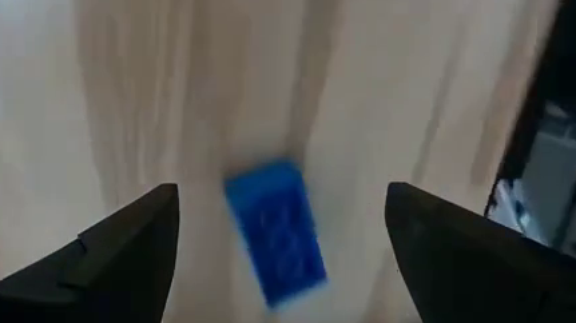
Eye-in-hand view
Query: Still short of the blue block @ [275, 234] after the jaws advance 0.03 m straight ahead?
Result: Yes
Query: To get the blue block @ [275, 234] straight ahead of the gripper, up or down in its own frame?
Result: Down
